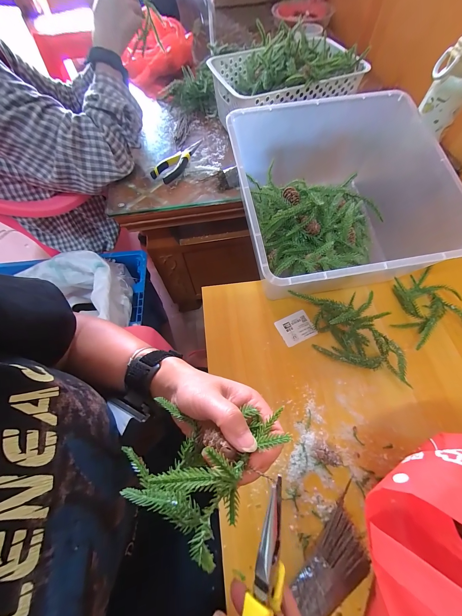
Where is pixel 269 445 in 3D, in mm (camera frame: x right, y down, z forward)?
(26, 93, 158)

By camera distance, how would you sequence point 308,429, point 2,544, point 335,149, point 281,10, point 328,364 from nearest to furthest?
point 2,544 → point 308,429 → point 328,364 → point 335,149 → point 281,10

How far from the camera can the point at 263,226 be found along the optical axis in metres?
0.380

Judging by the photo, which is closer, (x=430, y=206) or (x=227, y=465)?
(x=227, y=465)

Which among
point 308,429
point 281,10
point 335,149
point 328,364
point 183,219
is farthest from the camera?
point 281,10

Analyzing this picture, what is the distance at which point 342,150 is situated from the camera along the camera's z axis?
43.4 centimetres

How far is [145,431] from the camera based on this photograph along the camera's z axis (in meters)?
0.239

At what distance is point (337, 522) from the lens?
10.79 inches

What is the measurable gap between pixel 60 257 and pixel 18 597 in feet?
2.284

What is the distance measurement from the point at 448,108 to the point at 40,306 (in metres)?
0.774

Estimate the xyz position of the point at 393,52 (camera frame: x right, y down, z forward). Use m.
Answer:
(0.554, -0.871, 0.797)

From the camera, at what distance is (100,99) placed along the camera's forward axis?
1.466ft

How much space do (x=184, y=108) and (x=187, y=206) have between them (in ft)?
1.286

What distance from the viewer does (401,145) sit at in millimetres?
430

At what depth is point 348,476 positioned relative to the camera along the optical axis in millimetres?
302

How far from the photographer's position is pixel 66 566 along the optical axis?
155 millimetres

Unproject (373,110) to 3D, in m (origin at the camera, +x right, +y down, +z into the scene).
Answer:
(0.236, -0.326, 0.387)

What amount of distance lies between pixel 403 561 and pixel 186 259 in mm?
663

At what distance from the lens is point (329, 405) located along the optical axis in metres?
0.339

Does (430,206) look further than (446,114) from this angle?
No

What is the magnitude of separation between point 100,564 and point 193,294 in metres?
0.727

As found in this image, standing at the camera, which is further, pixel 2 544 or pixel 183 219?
pixel 183 219

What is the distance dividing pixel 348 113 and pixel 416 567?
0.556m
